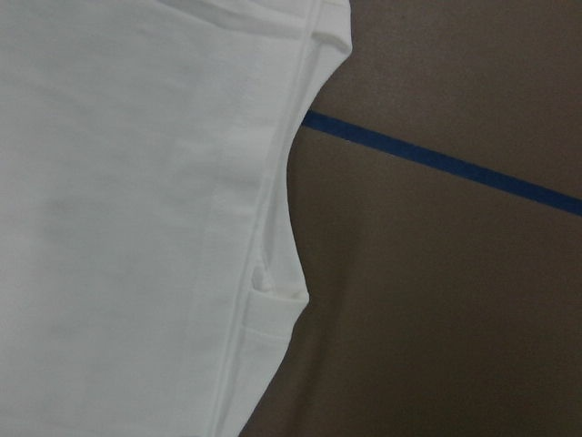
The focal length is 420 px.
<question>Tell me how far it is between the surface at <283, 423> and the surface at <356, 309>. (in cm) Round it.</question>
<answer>approx 7 cm</answer>
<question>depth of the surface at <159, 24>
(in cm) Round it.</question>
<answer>About 23 cm from the camera.</answer>
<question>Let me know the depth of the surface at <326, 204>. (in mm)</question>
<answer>Its depth is about 238 mm.</answer>
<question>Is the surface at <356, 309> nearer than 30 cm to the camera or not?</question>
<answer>Yes</answer>
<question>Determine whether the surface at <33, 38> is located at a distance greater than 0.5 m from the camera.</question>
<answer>No</answer>
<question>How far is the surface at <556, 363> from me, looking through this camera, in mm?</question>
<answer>Depth: 255 mm.</answer>
